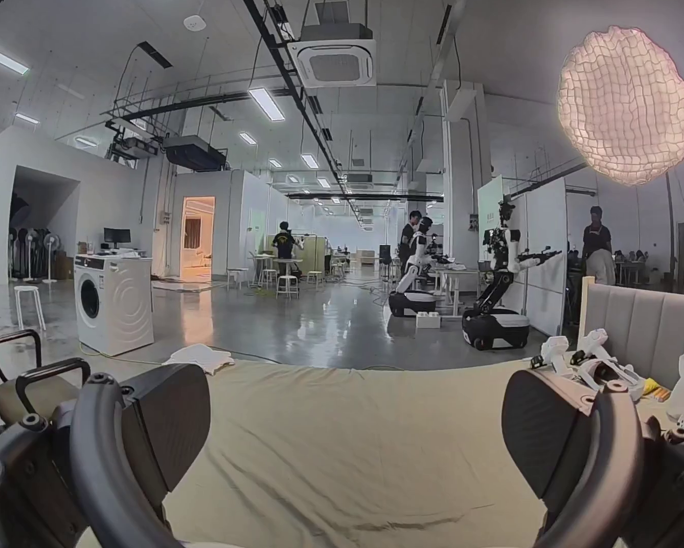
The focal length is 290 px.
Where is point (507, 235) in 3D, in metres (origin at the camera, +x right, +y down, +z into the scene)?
(1.640, -0.346, 2.541)

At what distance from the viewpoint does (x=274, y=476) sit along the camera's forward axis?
55.5 centimetres

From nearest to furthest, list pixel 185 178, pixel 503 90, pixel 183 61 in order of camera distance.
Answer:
pixel 183 61 < pixel 503 90 < pixel 185 178

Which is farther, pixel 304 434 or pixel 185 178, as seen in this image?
pixel 185 178

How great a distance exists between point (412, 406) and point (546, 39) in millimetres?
6648

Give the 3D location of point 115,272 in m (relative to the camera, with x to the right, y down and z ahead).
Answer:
(-1.893, 0.053, 1.965)

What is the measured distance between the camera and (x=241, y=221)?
6.874 metres

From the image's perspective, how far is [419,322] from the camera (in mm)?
3723

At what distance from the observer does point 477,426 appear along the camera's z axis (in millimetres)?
736

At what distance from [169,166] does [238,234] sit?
2935 millimetres

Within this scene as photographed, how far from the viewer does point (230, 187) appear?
22.611 feet

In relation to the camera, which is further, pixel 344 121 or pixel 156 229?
pixel 344 121

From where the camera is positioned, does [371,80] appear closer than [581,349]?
No

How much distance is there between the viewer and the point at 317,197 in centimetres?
767.4

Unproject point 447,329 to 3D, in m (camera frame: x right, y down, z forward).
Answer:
(1.341, 0.744, 3.554)

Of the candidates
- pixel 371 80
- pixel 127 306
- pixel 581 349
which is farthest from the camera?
pixel 371 80

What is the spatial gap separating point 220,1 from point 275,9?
3.360 feet

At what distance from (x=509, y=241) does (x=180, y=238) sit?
745.3 cm

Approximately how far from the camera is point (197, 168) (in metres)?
6.776

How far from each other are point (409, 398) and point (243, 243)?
22.203ft

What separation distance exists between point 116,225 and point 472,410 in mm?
8332

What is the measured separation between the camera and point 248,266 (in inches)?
281.29

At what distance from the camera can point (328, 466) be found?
0.604 metres
